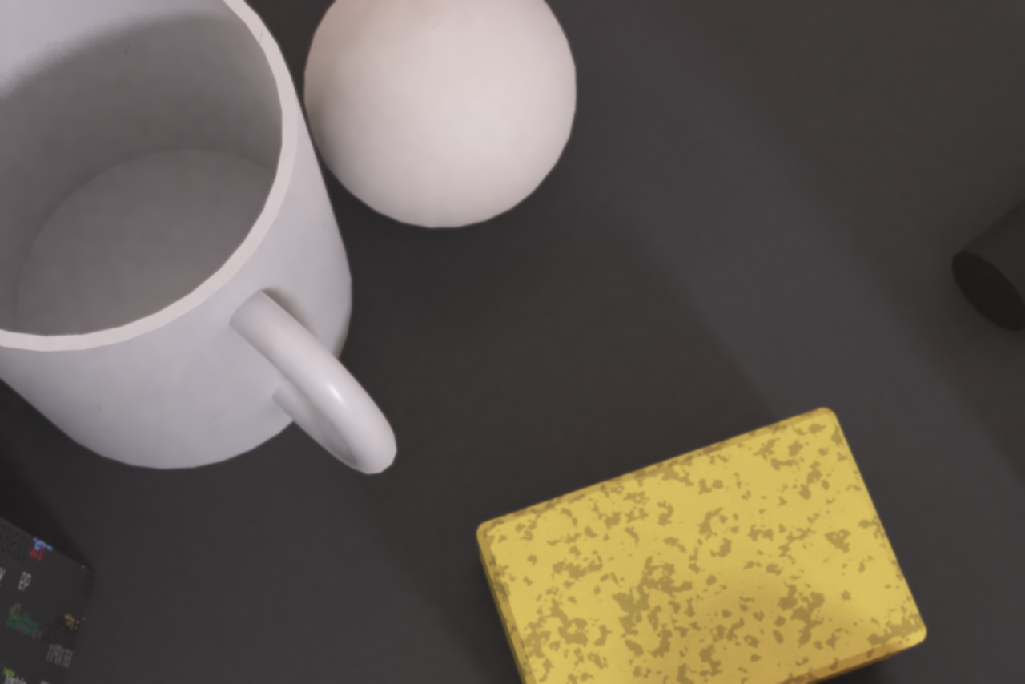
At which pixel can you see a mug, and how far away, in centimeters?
(154,215), 39.4 centimeters

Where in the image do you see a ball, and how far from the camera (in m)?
(440, 103), 0.339 m

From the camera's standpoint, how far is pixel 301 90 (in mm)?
409

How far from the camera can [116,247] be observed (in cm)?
39.1

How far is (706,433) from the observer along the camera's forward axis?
0.379 m

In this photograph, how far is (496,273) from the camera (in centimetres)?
39.2

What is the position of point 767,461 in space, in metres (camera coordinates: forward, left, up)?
(0.335, -0.057, -0.027)

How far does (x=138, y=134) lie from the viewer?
1.273 ft

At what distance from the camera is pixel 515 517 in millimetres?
332

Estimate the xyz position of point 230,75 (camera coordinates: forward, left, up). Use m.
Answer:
(0.348, 0.065, 0.061)

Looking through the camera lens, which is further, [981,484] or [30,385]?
[981,484]

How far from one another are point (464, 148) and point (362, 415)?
74 mm

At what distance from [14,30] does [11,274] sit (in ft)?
0.252

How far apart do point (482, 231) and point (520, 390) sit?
4.5 centimetres

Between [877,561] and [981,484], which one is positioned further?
[981,484]

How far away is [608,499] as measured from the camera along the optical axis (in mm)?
333

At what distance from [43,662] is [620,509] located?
0.136 meters

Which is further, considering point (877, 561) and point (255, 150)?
point (255, 150)

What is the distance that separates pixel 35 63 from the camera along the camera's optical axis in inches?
13.45
